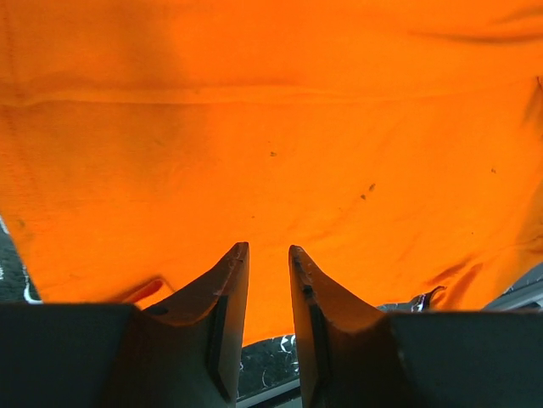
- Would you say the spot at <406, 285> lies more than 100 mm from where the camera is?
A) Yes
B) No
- A)
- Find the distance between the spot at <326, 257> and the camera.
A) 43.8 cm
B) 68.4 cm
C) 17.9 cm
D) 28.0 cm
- D)
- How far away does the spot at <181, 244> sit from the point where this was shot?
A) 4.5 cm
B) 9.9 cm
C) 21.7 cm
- C)
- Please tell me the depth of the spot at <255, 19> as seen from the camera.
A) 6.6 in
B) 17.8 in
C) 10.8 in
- A)
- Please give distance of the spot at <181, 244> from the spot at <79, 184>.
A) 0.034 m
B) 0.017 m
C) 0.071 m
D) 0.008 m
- C)
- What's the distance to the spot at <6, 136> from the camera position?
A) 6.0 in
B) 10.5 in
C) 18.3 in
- A)
